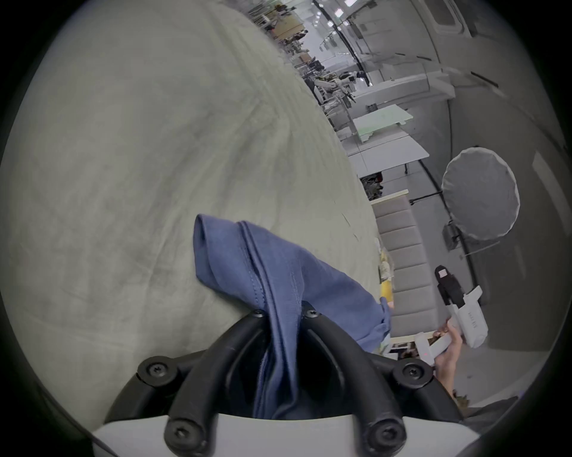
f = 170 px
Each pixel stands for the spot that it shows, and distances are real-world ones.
How far from pixel (365, 162) is pixel (389, 143)?
=> Pixel (389, 143) and pixel (365, 162) sit about 2.5ft from each other.
Between pixel (158, 302) and pixel (399, 162), how far is it?
=> A string stretched from pixel (399, 162) to pixel (158, 302) would measure 10.8ft.
How much more depth does pixel (389, 143) have than pixel (414, 245)?
=> Pixel (389, 143) is more remote from the camera than pixel (414, 245) by 5.9ft.
From where this photo was taken, how far away is pixel (399, 162)?
=> The distance from the camera to pixel (399, 162) comes out to 7.7ft.
So how far is pixel (400, 120) from pixel (255, 303)?
=> In the real scene, pixel (400, 120) and pixel (255, 303) are separated by 14.3ft, point to point.
Which is further off, pixel (158, 302) or pixel (400, 120)?
=> From the camera's viewpoint, the farther of pixel (158, 302) and pixel (400, 120) is pixel (400, 120).
